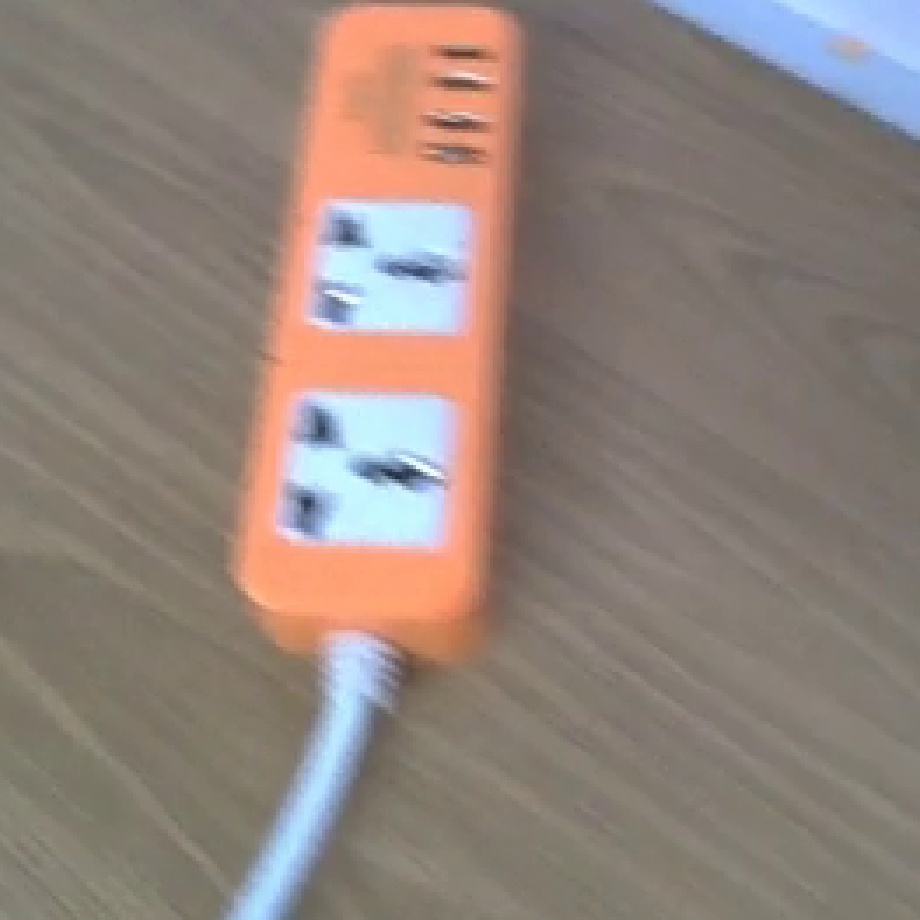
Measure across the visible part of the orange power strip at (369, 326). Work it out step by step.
Real size ≈ 5.1 cm
Endpoints: (273, 319), (503, 337)
Apparent size = √((503 - 273)² + (337 - 319)²) = 231 px
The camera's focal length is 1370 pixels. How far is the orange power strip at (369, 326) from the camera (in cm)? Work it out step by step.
Depth = focal length · real size / apparent size = 1370 · 5.1 / 231 = 30.2 cm
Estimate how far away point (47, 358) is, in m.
0.335
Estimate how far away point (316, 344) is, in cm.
29.8
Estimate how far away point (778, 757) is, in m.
0.282
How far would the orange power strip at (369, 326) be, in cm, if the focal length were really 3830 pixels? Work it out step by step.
Depth = focal length · real size / apparent size = 3830 · 5.1 / 231 = 84.6 cm
